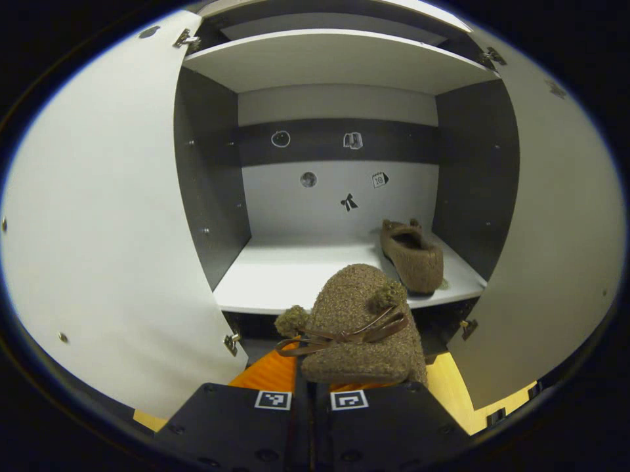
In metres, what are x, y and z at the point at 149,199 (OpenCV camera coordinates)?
(-0.167, -0.043, 0.162)

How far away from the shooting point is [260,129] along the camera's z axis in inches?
16.53

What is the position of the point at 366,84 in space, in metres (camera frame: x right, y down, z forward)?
(0.125, -0.414, 0.365)

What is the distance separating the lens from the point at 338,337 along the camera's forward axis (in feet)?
0.34

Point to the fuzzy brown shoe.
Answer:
[355, 328]

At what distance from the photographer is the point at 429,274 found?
263 mm

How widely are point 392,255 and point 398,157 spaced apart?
0.29 meters

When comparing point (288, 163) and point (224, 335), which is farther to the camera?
point (288, 163)

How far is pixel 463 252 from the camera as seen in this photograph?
1.232 ft

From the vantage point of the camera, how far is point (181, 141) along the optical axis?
8.44 inches

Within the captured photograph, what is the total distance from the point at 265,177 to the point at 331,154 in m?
0.17

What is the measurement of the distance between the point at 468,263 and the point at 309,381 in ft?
1.41

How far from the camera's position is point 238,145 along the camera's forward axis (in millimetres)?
429

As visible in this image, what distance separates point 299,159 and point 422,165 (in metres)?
0.31

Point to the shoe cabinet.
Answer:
(338, 65)

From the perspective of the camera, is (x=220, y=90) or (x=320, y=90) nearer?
(x=220, y=90)

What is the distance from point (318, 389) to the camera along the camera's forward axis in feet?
0.25

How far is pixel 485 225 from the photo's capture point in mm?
297

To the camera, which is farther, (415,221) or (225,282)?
(415,221)
